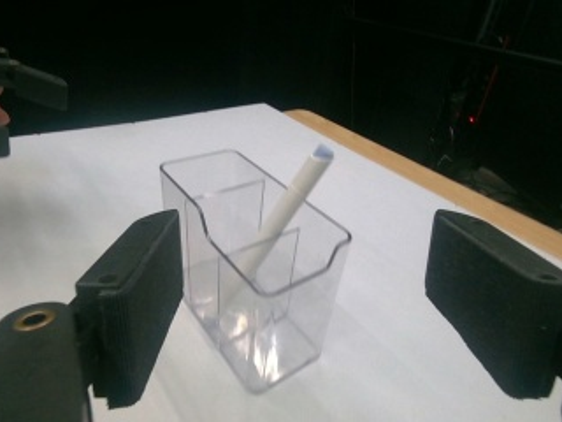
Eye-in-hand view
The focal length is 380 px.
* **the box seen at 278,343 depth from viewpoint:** 216 mm
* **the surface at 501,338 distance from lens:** 74 mm
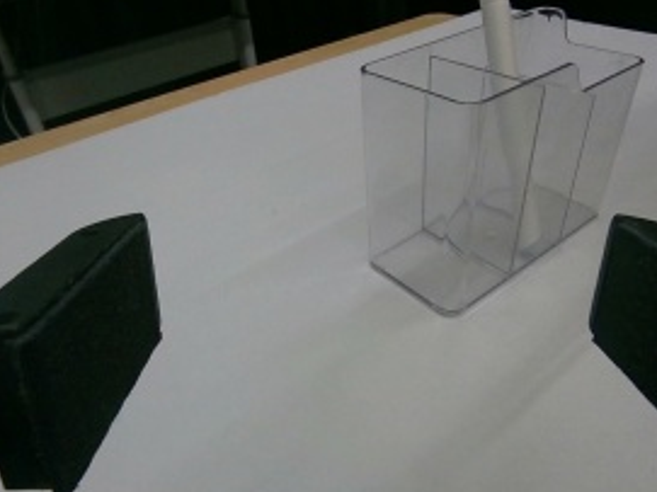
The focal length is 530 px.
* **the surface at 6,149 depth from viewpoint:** 487 mm
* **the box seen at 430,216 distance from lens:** 228 mm
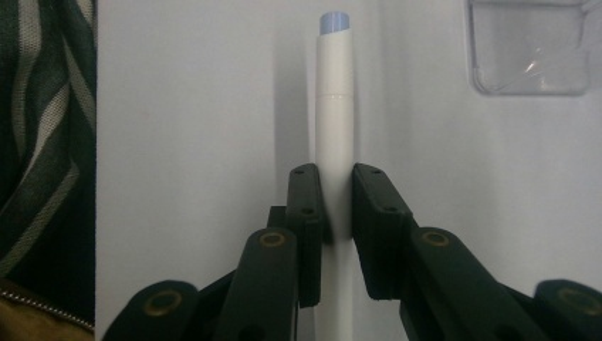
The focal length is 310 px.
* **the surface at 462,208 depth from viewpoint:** 135 mm
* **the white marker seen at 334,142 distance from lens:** 90 mm
